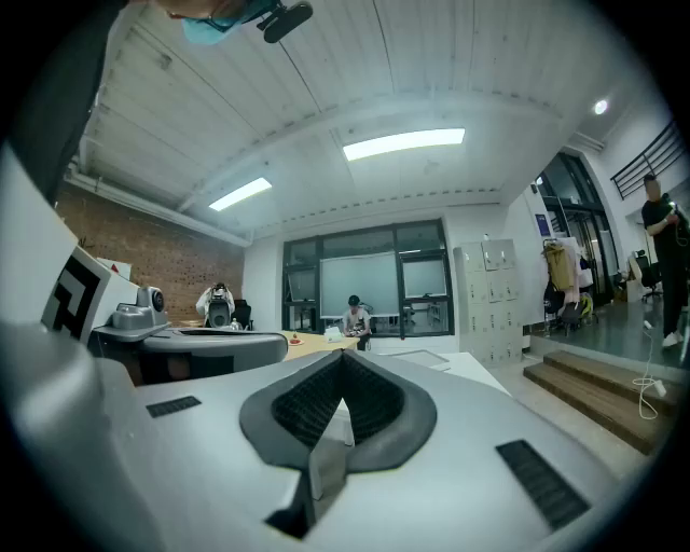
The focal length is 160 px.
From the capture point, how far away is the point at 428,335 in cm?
246.0

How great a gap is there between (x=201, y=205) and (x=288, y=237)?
1888 millimetres

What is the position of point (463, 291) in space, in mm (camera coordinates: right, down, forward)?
(1662, 274, 2009)

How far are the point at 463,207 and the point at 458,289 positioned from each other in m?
1.461

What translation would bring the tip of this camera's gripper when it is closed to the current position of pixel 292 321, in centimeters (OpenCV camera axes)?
(-119.8, 107.7, 342.7)

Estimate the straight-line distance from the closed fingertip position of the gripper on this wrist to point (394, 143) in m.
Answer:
1.694

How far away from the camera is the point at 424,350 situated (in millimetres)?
853

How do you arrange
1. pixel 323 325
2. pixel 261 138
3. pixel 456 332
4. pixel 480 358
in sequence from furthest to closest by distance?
pixel 323 325 > pixel 456 332 > pixel 480 358 > pixel 261 138

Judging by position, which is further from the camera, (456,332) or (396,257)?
(396,257)

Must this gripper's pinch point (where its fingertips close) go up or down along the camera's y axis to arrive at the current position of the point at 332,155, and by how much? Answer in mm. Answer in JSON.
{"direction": "up", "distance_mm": 1476}

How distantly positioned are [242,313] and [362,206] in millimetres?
3400

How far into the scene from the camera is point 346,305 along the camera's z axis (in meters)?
3.097

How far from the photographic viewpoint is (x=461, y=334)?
2.020m

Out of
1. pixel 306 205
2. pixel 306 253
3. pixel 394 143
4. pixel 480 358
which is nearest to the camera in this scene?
pixel 394 143

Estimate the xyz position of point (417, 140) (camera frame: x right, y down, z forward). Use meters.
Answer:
(0.642, -1.173, 1.147)

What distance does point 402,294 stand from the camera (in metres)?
2.782

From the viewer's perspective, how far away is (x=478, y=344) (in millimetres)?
1704

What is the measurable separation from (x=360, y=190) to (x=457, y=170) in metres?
1.501

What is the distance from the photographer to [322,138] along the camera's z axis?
1.480 meters

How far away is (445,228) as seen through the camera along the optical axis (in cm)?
253.1

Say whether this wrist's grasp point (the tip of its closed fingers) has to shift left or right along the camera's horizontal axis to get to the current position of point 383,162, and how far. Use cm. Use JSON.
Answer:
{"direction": "right", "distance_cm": 49.3}

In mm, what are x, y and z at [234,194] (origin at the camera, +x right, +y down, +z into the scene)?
(-1442, -1011, 1760)

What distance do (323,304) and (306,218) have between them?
1.798m

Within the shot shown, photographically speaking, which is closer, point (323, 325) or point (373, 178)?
point (373, 178)

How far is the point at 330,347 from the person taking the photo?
1151 millimetres

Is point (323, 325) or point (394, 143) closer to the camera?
point (394, 143)

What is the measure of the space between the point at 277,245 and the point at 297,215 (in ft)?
2.775
